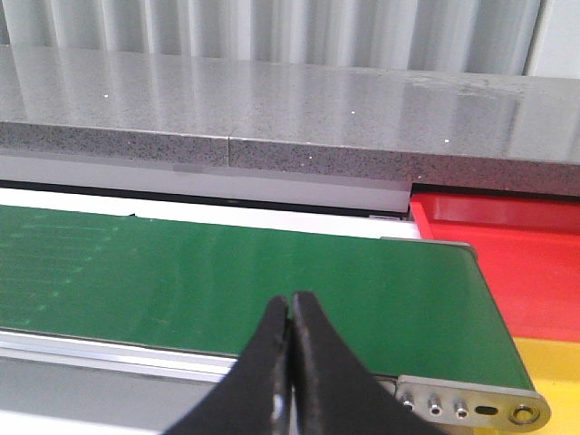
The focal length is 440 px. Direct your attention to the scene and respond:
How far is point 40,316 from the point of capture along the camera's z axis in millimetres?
273

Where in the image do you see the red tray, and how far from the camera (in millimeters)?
(517, 250), 486 millimeters

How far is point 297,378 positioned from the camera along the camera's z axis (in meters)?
0.09

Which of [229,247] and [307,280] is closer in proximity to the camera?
[307,280]

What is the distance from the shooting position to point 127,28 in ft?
3.29

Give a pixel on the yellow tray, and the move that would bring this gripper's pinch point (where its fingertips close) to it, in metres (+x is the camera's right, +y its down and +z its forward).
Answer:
(556, 381), offset (0.189, 0.093, 0.205)

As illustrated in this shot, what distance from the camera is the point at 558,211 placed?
0.51 meters

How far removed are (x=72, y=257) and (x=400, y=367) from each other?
9.56 inches

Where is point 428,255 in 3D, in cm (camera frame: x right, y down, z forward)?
(10.7, 3.7, 35.0)

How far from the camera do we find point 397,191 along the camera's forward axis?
534mm

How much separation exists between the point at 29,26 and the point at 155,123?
69.7 cm

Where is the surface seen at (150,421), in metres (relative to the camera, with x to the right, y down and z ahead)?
(-0.088, 0.133, 0.279)

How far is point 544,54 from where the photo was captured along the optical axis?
0.92 m

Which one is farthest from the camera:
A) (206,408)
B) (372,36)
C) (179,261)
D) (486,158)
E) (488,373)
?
(372,36)

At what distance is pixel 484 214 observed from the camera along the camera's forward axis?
0.52 m

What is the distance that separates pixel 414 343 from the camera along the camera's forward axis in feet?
0.86

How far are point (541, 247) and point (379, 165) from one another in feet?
0.65

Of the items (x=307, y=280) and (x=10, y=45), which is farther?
(x=10, y=45)

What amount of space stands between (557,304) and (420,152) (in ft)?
0.65
